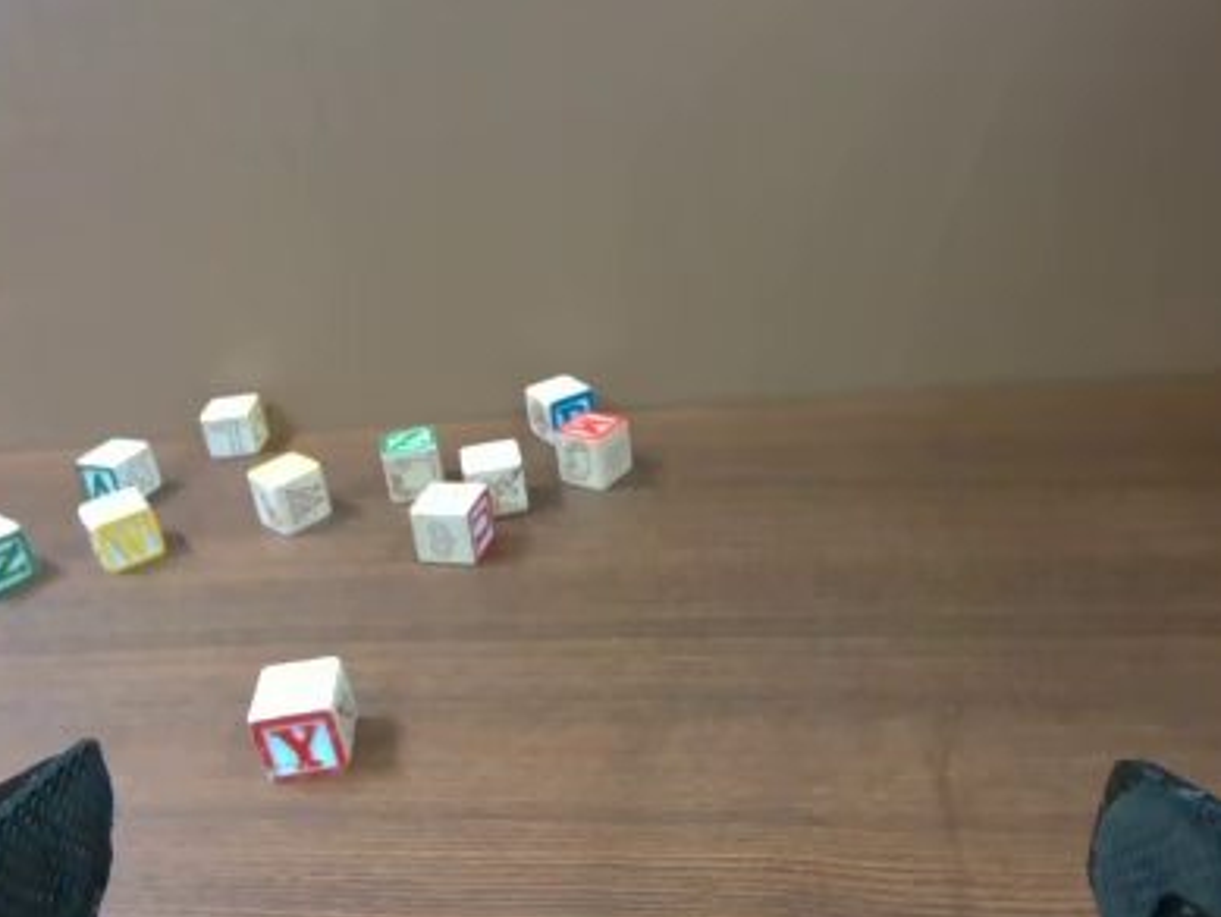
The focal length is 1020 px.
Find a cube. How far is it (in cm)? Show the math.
Pixel: (302, 705)
Endpoints: (293, 664), (312, 772)
Size in pixels = √((312 - 293)² + (772 - 664)²) = 110 px
Physical size ≈ 4.0 cm
Distance from the camera = focal length × physical size / size in pixels = 1020 × 4.0 / 110 = 37.1 cm
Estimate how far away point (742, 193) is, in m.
0.579
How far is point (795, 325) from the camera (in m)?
0.613
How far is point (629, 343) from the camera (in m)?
0.627
